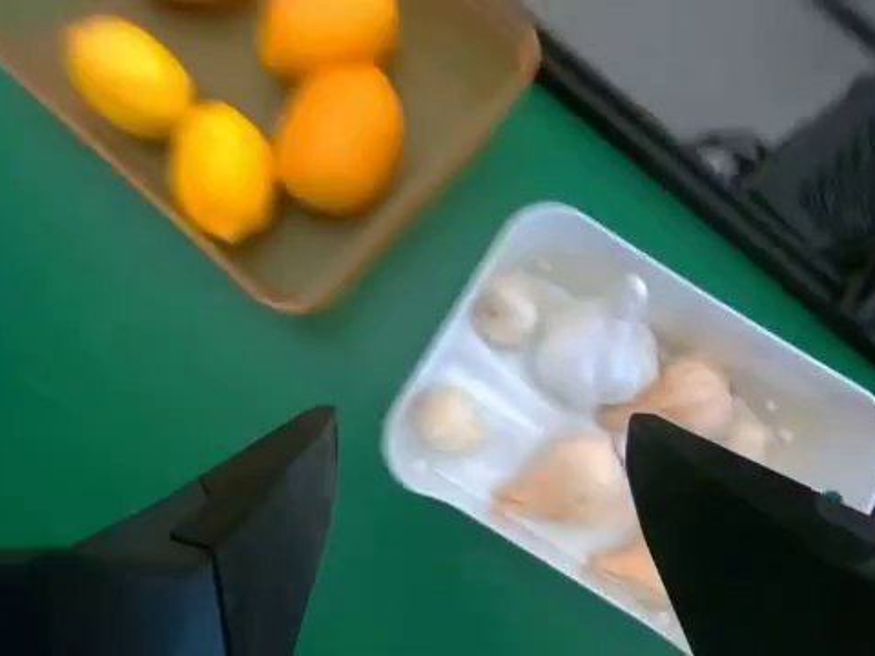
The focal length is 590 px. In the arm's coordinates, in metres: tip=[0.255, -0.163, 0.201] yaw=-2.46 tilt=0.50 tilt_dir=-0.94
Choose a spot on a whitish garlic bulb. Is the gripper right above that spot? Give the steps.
Whitish garlic bulb: at (445, 416)
Going straight down, the gripper lands at: (442, 422)
Error right in the image ≈ 0.002 m
Error up in the image ≈ 0.004 m
Image right, in the arm's axes = (cos(yaw), sin(yaw)) = (cos(-2.46), sin(-2.46)) = (-0.777, -0.630)
Image up, in the arm's axes = (-sin(yaw), cos(yaw)) = (0.630, -0.777)
Move = error right × image right + error up × image up = 0.002 × (-0.777, -0.630) + 0.004 × (0.630, -0.777) = (0.001, -0.004) m
Target = tip + move = (0.255, -0.163) + (0.001, -0.004) = (0.256, -0.167) m
Length of the move = √(0.001² + (-0.004)²) = 0.004 m
Lined up (within 0.02 m)? 0.004 < 0.02, so yes
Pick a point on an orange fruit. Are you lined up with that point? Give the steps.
Orange fruit: at (341, 128)
Going straight down, the gripper lands at: (442, 422)
Error right in the image ≈ -0.049 m
Error up in the image ≈ 0.138 m
Image right, in the arm's axes = (cos(yaw), sin(yaw)) = (cos(-2.46), sin(-2.46)) = (-0.777, -0.630)
Image up, in the arm's axes = (-sin(yaw), cos(yaw)) = (0.630, -0.777)
Move = error right × image right + error up × image up = -0.049 × (-0.777, -0.630) + 0.138 × (0.630, -0.777) = (0.125, -0.076) m
Target = tip + move = (0.255, -0.163) + (0.125, -0.076) = (0.380, -0.239) m
Length of the move = √(0.125² + (-0.076)²) = 0.146 m
Lined up (within 0.02 m)? 0.146 ≥ 0.02, so no
